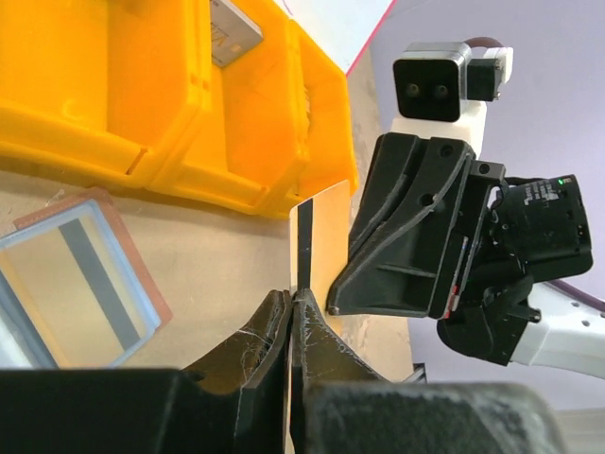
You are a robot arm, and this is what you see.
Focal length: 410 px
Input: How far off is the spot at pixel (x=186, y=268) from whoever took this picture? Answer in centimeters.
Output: It's 32.0 cm away.
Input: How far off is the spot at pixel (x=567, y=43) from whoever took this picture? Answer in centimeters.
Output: It's 68.1 cm away.
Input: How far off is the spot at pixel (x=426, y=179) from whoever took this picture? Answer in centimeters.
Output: It's 21.8 cm away.
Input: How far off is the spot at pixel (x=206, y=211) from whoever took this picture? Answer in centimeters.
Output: It's 35.0 cm away.
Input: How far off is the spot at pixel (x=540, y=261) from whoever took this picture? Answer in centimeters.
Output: It's 28.1 cm away.
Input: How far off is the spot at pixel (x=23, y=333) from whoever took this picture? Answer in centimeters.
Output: It's 20.8 cm away.
